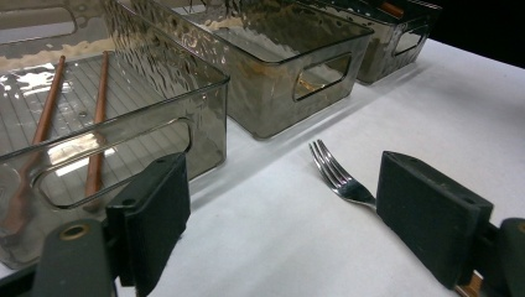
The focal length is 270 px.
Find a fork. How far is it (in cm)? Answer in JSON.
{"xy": [344, 186], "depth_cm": 21.3}
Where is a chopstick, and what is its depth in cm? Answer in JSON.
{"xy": [93, 182], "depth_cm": 18.5}
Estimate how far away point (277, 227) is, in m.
0.184
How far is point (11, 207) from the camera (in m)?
0.124
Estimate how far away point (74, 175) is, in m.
0.195
